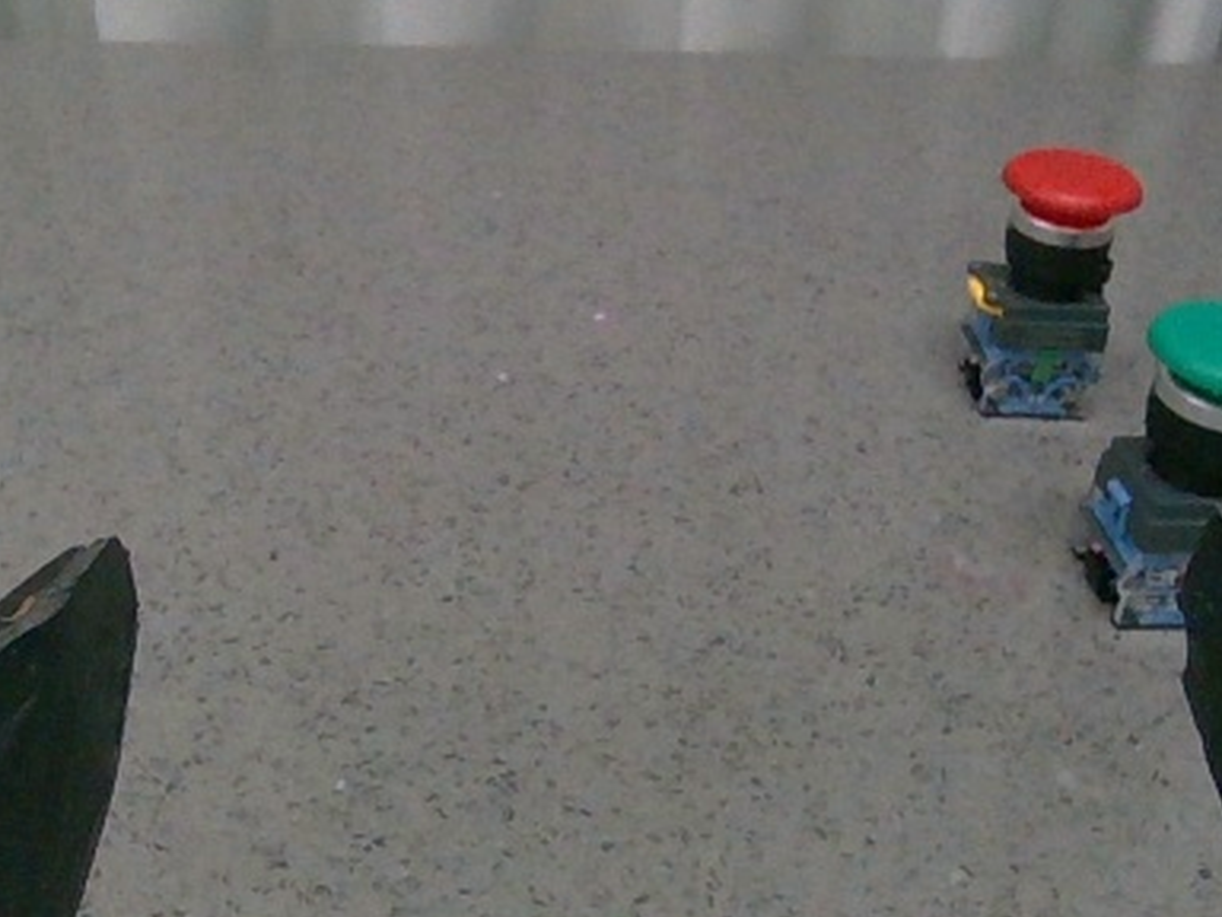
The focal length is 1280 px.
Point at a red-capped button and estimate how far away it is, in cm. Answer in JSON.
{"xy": [1077, 189], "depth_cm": 35.5}
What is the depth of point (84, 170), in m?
0.548
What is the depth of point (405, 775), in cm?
26.9
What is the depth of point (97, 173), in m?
0.548
